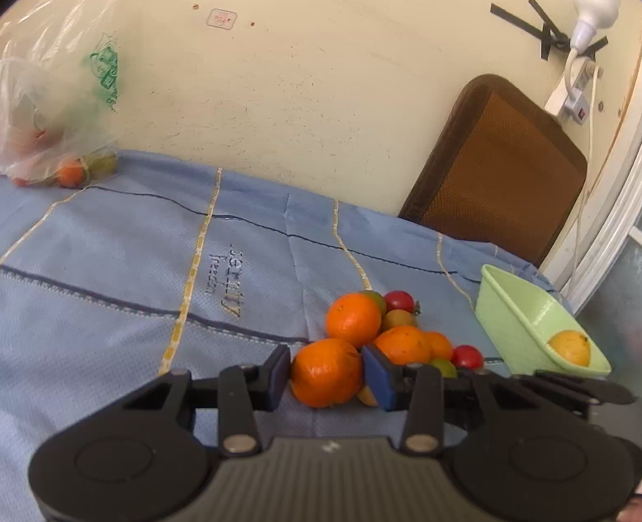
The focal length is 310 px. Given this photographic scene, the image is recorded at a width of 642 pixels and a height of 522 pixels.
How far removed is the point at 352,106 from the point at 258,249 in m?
0.225

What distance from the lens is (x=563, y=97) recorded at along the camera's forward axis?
319 millimetres

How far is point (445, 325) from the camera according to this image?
11.05 inches

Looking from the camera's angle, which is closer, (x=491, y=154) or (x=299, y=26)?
(x=299, y=26)

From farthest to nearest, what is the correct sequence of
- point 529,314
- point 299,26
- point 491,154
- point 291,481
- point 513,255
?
point 513,255, point 491,154, point 529,314, point 299,26, point 291,481

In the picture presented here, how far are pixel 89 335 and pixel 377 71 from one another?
1.302ft

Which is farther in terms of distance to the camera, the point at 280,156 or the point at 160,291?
the point at 280,156

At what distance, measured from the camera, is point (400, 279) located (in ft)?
1.099

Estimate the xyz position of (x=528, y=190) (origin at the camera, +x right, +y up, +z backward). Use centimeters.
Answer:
(35.5, 12.8, -43.3)

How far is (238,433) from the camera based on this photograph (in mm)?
62

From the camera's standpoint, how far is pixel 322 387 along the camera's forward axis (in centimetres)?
13.2

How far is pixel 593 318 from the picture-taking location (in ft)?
1.480

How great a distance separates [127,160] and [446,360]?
0.411m

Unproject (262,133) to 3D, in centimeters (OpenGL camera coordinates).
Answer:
(-7.4, 16.0, -36.1)

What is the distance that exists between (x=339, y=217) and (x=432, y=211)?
0.146 m

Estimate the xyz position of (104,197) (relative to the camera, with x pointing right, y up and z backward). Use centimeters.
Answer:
(-21.7, 6.7, -25.0)

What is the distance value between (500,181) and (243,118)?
0.388 metres

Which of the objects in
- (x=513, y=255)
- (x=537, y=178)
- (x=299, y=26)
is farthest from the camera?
(x=513, y=255)

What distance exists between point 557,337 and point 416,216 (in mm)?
263

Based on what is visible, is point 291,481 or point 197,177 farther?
point 197,177

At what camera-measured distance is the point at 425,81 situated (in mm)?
343

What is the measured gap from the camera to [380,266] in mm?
348

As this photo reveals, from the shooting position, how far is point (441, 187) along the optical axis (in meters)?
0.414
